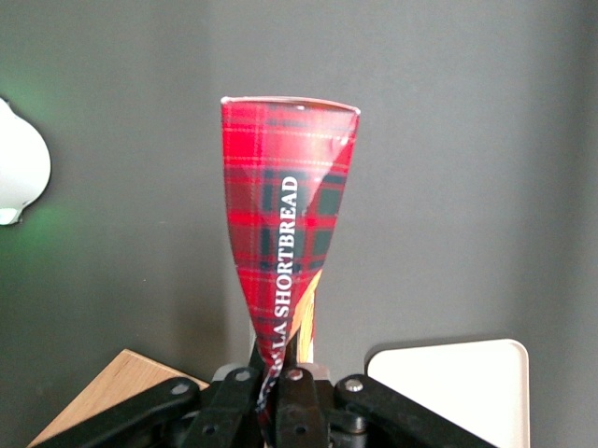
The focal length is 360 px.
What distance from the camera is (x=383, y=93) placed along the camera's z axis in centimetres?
54.9

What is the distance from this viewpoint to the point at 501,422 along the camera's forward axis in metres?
0.61

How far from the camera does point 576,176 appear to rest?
56.8 centimetres

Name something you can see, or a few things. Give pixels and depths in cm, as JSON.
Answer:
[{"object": "box", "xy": [285, 243], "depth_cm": 10.6}]

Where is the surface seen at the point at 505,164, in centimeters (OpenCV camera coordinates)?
(32.0, -10.1, 56.4)

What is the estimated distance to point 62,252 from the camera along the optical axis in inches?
22.30

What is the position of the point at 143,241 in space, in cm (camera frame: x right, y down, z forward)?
(-24.8, 1.9, 56.6)

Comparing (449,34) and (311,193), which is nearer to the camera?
(311,193)

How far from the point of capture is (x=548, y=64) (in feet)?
1.80

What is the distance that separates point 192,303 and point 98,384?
163mm

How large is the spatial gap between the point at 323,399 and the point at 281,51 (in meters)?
0.53

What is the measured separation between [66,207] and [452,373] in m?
0.67

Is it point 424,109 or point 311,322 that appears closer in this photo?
point 311,322

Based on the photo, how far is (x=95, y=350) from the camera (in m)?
0.58

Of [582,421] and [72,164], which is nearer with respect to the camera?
[72,164]

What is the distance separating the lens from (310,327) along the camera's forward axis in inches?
6.42

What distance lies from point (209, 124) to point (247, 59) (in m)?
0.11

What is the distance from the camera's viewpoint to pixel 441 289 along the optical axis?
0.58 meters
